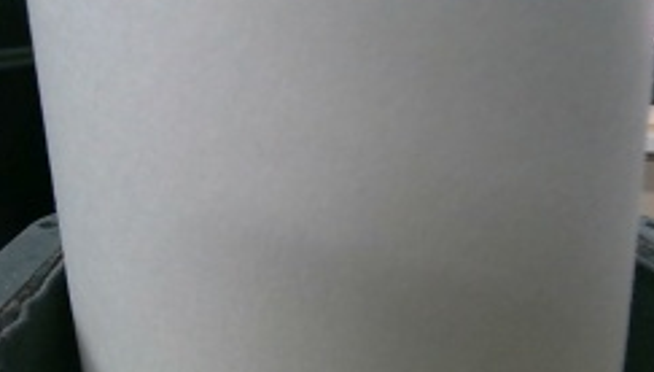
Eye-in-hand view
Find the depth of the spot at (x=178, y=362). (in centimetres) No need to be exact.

6cm.

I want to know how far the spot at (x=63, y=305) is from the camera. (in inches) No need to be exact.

3in.

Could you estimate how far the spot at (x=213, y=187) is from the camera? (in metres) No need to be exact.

0.06m.

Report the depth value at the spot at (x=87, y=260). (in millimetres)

66mm.

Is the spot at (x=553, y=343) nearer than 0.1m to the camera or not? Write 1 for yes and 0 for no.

1

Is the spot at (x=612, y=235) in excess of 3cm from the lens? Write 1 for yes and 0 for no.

1

